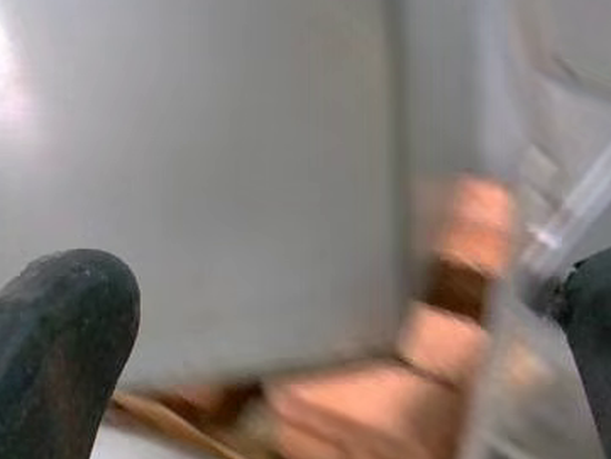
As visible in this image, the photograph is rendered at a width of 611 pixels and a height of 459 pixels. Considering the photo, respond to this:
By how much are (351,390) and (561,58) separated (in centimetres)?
49.2

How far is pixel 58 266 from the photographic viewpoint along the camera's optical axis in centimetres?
8.8

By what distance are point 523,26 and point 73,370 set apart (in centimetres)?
38.4

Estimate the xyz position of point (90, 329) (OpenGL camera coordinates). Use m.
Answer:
(-0.027, -0.013, -0.085)

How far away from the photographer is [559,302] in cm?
11.0

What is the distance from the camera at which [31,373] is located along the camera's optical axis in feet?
0.221

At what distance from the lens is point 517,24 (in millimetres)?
405

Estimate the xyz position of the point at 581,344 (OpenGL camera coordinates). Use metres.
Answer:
(0.039, -0.016, -0.097)

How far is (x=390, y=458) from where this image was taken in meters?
0.753

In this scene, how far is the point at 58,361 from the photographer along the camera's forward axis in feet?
0.243

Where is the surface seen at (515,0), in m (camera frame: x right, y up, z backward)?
(0.119, 0.130, -0.390)

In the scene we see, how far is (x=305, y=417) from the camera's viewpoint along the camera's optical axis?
31.00 inches

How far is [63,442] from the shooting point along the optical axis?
0.249 ft

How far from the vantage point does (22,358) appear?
67mm
